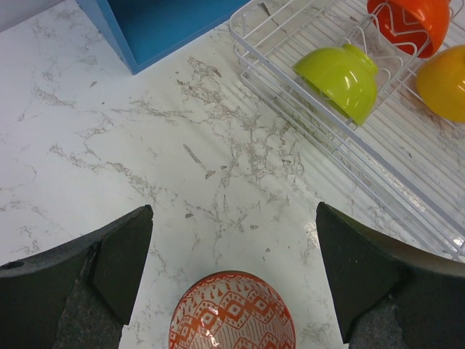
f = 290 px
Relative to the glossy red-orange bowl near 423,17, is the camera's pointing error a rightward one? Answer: no
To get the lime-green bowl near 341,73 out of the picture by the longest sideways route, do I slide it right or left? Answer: left
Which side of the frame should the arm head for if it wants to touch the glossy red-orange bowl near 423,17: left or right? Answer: right
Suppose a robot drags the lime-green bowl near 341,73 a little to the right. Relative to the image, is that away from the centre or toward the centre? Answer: away from the centre
